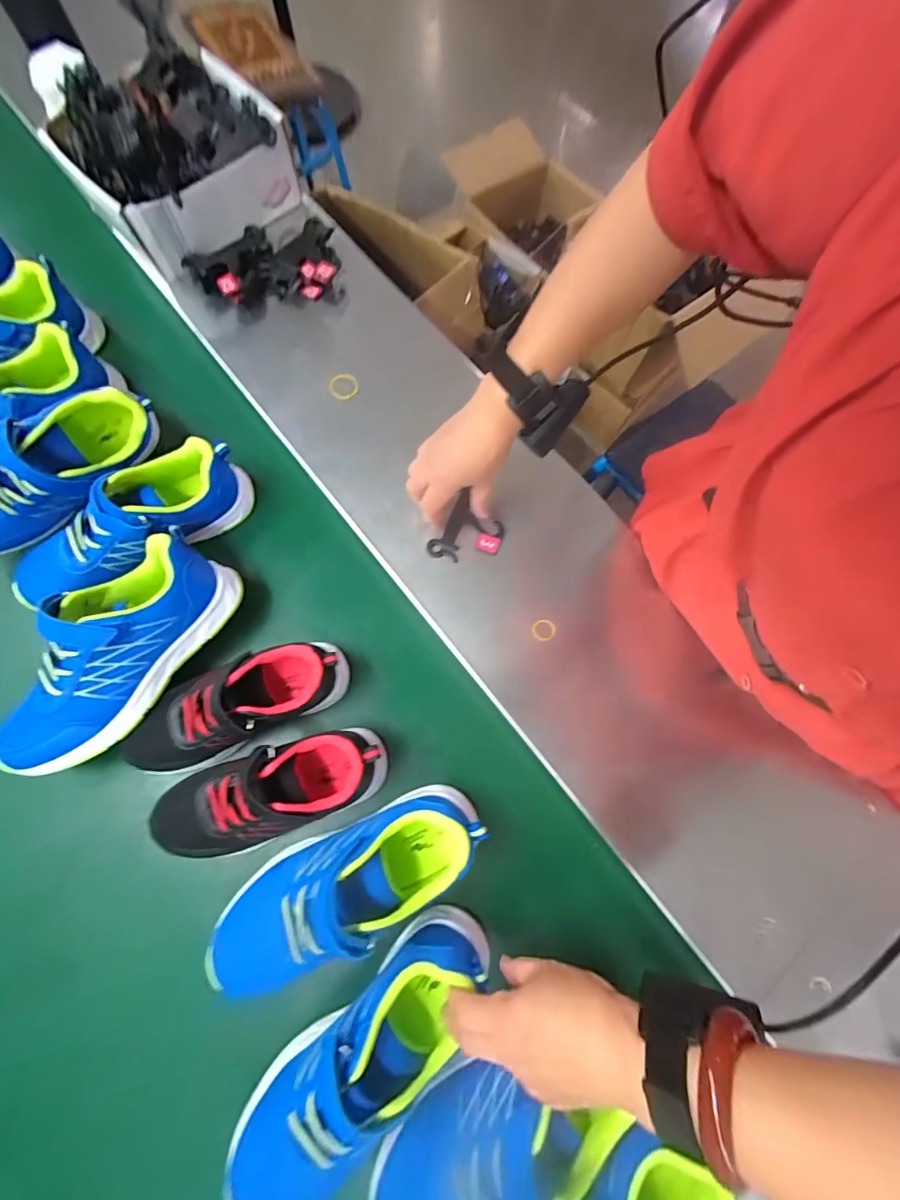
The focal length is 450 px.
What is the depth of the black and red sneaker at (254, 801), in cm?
40.6
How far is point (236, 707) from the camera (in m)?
0.388
